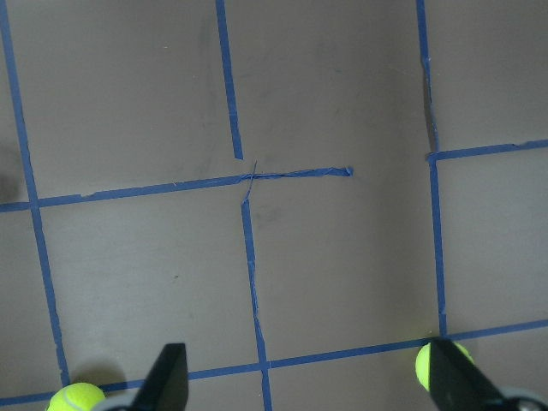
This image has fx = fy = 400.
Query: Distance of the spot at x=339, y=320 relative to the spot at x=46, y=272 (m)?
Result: about 0.362 m
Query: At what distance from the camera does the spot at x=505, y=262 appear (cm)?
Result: about 51.5 cm
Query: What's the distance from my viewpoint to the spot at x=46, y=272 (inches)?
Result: about 18.6 in
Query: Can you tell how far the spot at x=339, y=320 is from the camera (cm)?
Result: about 50.7 cm
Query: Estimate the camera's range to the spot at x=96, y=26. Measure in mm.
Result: about 450 mm
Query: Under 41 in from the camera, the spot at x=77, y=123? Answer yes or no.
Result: yes
